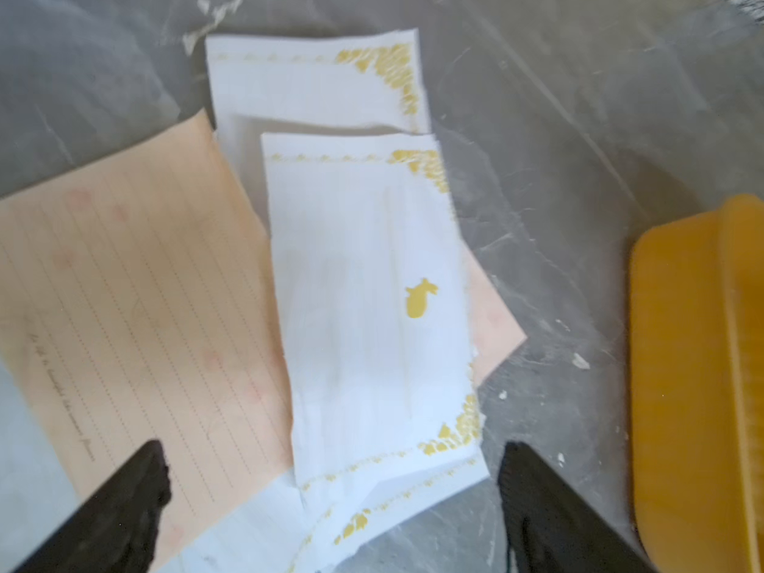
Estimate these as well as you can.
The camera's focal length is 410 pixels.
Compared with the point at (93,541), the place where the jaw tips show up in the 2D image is higher.
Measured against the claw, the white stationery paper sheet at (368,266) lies right.
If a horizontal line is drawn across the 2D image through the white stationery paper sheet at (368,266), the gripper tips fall below it.
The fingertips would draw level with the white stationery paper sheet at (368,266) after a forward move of 10.4 centimeters.
